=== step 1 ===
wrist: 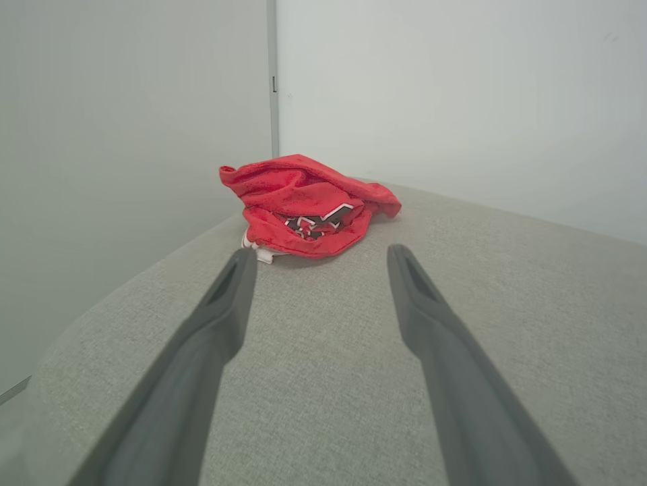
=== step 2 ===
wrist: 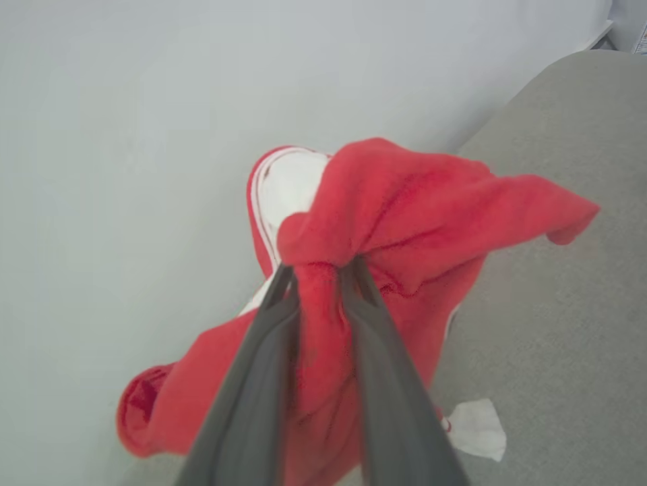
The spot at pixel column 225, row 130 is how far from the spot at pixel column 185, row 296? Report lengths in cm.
28.7
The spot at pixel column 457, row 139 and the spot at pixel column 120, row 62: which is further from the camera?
spot at pixel column 457, row 139
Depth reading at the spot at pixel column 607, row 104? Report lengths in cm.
50.3
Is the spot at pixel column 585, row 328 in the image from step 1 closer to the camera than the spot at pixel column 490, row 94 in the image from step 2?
Yes.
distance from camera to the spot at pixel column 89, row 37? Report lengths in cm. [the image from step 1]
44.4
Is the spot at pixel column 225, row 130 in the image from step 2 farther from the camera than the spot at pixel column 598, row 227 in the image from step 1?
No.
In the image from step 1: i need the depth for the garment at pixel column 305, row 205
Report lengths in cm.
33.9
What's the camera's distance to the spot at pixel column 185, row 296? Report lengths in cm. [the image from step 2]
54.8
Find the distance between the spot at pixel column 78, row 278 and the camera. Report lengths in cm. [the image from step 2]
42.8
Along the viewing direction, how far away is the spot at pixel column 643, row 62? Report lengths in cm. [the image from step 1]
46.9
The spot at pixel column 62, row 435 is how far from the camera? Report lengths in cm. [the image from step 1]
22.6
